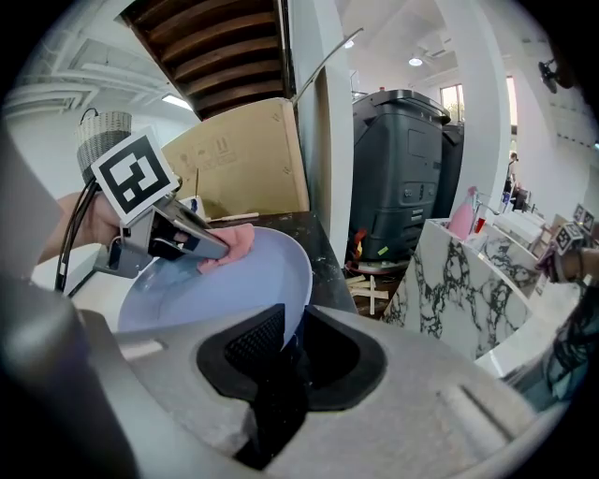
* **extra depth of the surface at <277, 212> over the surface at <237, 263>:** 21.4 cm
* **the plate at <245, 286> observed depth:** 16.2 cm
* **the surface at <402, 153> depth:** 50.8 cm
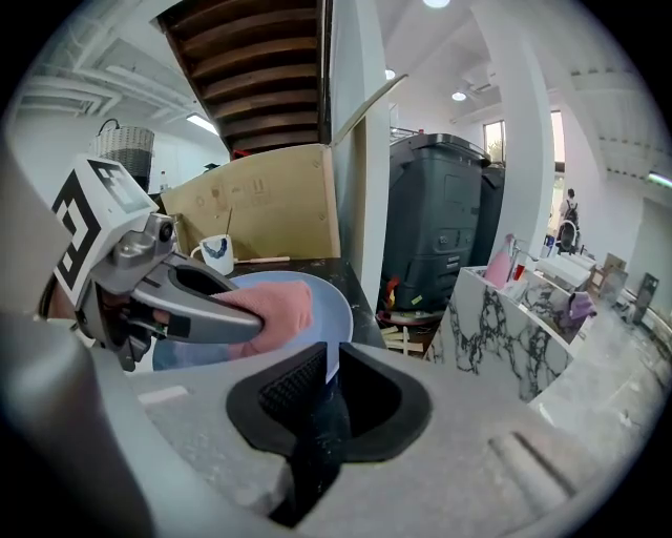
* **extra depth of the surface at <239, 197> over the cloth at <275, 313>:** 20.7 cm
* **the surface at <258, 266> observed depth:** 40.7 cm
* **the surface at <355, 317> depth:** 23.0 cm
